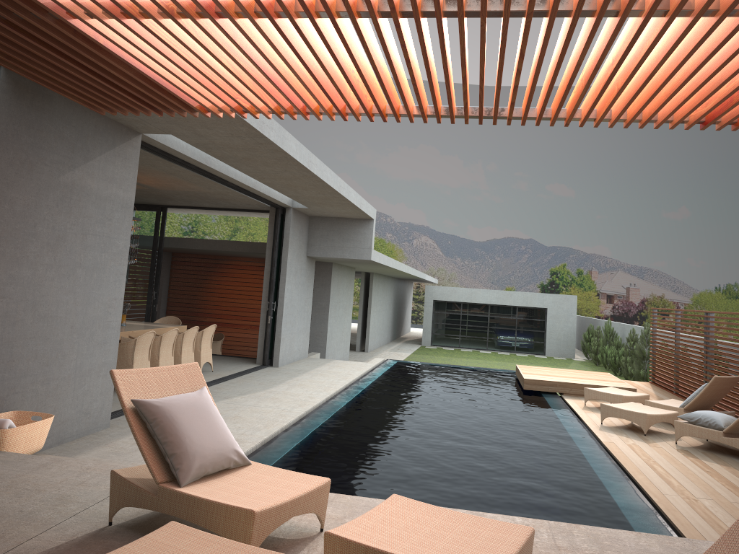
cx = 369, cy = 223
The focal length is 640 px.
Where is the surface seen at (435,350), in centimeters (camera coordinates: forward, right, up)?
(2704, 280, -541)

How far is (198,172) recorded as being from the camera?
369 inches

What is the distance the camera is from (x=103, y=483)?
4.18m

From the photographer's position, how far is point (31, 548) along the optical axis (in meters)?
3.14

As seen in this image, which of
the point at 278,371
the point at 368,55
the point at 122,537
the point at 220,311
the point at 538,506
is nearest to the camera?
the point at 122,537

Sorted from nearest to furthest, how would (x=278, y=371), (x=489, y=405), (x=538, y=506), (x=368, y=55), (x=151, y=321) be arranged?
(x=368, y=55) < (x=538, y=506) < (x=489, y=405) < (x=278, y=371) < (x=151, y=321)

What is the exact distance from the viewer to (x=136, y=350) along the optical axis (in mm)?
8892

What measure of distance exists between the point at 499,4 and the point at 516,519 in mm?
3112

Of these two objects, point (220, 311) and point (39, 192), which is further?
point (220, 311)

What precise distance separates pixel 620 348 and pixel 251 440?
717 inches

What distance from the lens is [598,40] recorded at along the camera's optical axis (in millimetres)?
3674

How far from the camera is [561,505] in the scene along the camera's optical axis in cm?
538

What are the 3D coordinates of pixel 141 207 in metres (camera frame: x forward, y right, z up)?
(14.60, -5.23, 0.37)

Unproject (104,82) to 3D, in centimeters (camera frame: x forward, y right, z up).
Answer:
(475, -198, 105)

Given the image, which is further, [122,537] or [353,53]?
[353,53]

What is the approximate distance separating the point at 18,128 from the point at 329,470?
4063mm

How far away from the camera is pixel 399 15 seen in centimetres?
331

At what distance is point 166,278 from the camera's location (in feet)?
59.3

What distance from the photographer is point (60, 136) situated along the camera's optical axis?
589 centimetres

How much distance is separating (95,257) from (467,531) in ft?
16.1

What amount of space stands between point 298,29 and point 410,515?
262cm

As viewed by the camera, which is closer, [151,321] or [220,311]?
[151,321]

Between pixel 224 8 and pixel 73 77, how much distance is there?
2.05 meters
